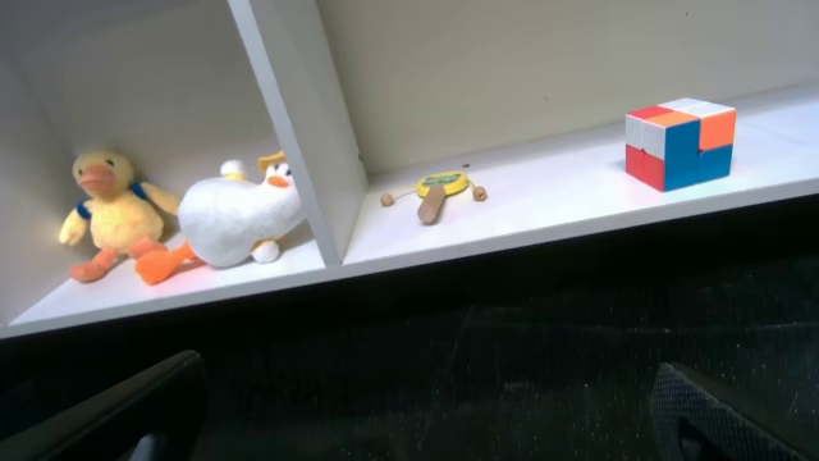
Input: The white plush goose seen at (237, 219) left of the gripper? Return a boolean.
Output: True
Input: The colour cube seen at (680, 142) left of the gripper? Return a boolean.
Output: False
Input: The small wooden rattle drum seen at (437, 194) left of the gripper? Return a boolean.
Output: False
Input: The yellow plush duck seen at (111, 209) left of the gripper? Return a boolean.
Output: True
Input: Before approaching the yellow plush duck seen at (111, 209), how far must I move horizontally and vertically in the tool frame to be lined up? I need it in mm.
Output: To center the yellow plush duck seen at (111, 209) on the tool axis, the gripper moves 306 millimeters to the left and 104 millimeters down.
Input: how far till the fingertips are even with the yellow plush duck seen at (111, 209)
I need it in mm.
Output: In the gripper's forward direction, the gap from the tips to the yellow plush duck seen at (111, 209) measures 305 millimeters.
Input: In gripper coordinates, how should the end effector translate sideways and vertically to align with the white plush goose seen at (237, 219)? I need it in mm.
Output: The in-plane displacement from the gripper axis to the white plush goose seen at (237, 219) amounts to 142 millimeters to the left and 76 millimeters down.
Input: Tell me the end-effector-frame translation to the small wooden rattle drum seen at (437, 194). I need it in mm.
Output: The TCP reaches the small wooden rattle drum seen at (437, 194) after a tool-frame translation of 21 millimeters to the right, 73 millimeters down and 276 millimeters forward.
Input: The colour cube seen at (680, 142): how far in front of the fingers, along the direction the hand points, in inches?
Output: The along-axis distance from the fingertips to the colour cube seen at (680, 142) works out to 8.5 inches.
